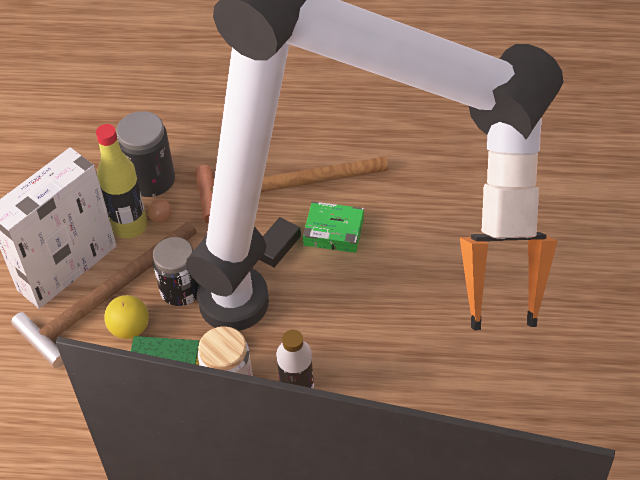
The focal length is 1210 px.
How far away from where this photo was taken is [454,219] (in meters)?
2.023

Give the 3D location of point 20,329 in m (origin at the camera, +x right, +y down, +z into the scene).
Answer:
(-0.467, 0.140, 1.894)

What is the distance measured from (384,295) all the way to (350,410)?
0.693 metres

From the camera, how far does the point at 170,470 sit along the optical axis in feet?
4.861

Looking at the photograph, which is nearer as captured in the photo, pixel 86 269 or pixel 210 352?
pixel 210 352

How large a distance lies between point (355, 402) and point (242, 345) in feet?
1.776

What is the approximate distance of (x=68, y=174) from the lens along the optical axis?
1838 mm

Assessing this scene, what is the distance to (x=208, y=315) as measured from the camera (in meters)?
1.885

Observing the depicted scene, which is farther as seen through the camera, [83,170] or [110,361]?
[83,170]

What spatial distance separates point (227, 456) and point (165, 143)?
0.736m

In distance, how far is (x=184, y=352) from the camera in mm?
1838

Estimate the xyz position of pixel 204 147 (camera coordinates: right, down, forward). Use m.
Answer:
(-0.204, -0.163, 2.140)

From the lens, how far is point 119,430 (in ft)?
4.686

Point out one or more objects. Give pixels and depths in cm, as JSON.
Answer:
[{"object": "box", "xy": [333, 227], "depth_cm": 198.6}, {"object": "block", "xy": [279, 241], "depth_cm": 197.5}]

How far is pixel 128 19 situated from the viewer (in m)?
2.349

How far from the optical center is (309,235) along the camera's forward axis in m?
1.977

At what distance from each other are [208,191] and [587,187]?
2.101ft
